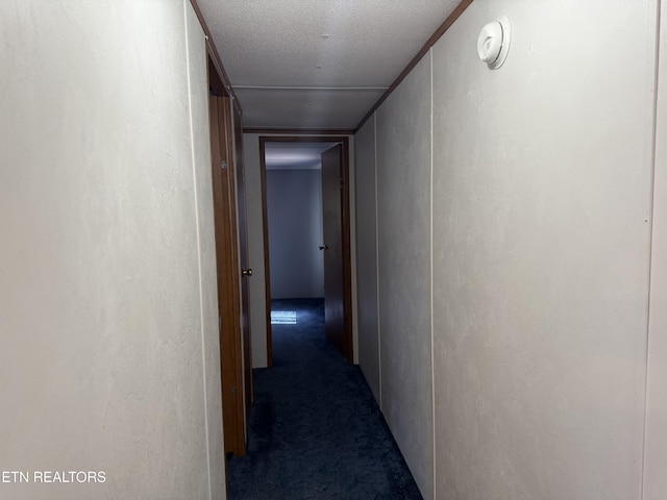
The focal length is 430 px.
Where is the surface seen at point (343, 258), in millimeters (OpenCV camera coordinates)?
(95, 85, 4125)

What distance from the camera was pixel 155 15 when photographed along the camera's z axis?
103 cm

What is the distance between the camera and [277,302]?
22.7 ft

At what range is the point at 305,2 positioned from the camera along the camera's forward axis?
149cm

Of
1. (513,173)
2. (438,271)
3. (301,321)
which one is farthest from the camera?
(301,321)

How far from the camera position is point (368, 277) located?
351 cm

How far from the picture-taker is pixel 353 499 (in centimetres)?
223

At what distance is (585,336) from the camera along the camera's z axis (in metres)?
0.97

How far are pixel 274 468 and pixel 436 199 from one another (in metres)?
1.81

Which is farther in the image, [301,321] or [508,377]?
[301,321]

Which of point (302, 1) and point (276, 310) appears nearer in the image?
point (302, 1)

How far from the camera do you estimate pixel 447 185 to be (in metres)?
1.74

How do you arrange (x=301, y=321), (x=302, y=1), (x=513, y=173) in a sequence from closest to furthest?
(x=513, y=173) < (x=302, y=1) < (x=301, y=321)

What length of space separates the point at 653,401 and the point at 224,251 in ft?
6.82

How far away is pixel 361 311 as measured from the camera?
12.8 ft

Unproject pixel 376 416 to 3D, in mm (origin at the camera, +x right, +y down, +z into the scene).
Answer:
(312, 1198, 3105)

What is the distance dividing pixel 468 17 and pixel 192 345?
143 cm

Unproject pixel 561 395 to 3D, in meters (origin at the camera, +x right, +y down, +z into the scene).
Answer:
(0.56, 0.36, 1.06)

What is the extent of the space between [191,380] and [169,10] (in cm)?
105

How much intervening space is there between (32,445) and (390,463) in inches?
92.9

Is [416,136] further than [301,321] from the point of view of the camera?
No

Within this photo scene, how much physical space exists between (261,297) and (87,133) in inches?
134

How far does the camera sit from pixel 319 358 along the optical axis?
430 centimetres
